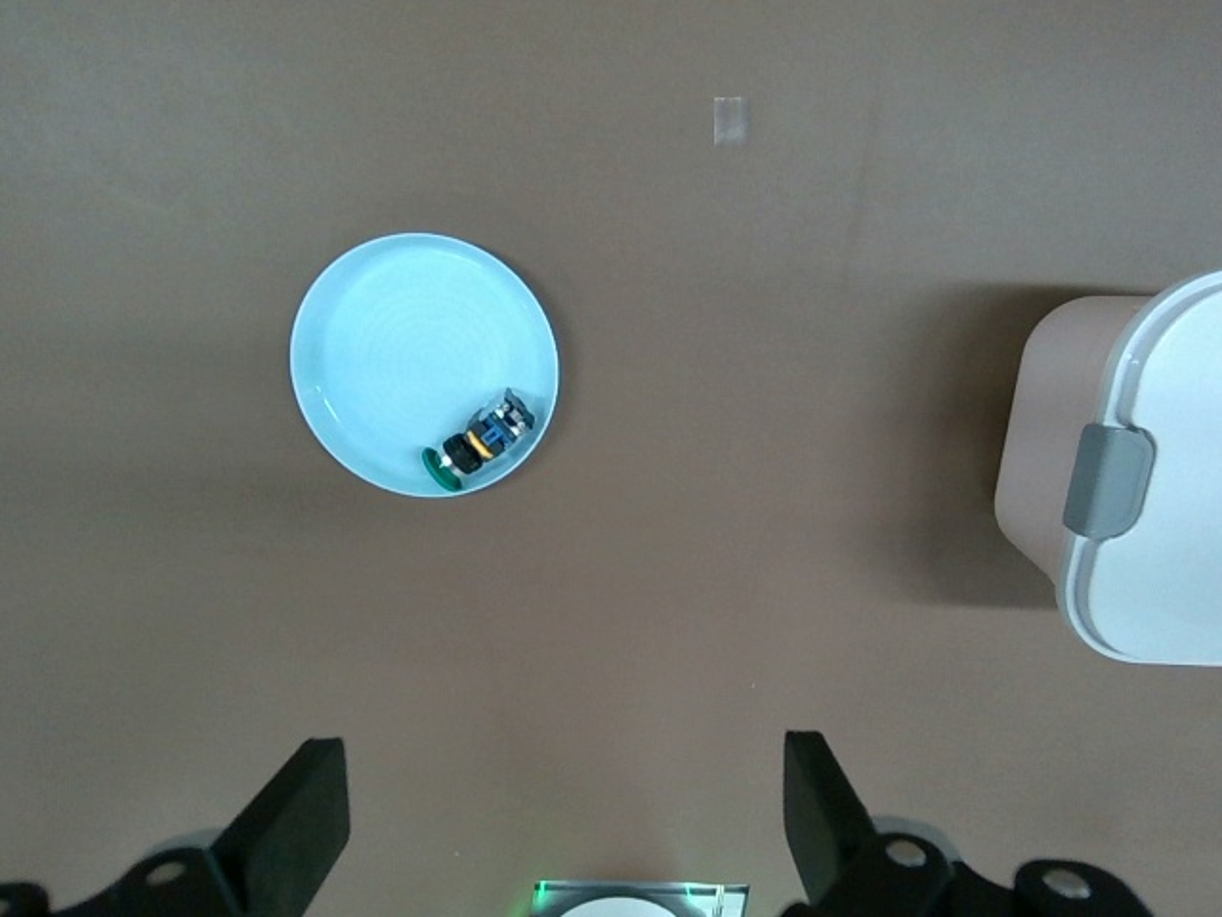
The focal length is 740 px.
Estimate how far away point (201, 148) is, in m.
0.489
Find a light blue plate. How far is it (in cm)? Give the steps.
Pixel: (417, 329)
Endpoints: (291, 364), (556, 364)
Size in pixels = 556 - 291 = 265 px
Real size ≈ 18.6 cm
Distance from the camera = focal length · real size / size in pixels = 740 · 18.6 / 265 = 51.9 cm
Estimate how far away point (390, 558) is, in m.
0.574
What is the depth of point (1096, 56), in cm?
49.2
